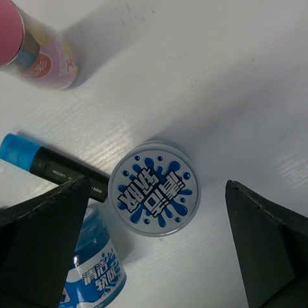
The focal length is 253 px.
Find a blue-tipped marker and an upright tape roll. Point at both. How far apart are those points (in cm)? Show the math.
Blue-tipped marker: at (44, 163), depth ≈ 22.5 cm
Upright tape roll: at (154, 189), depth ≈ 16.9 cm
Gap across the image ≈ 10.2 cm
Depth gap = 22.5 - 16.9 = 5.6 cm
Total distance = sqrt(gap across the image^2 + depth gap^2) = sqrt(10.2^2 + 5.6^2) = 11.6 cm
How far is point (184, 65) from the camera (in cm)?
22.6
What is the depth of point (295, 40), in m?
0.221
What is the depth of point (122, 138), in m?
0.236
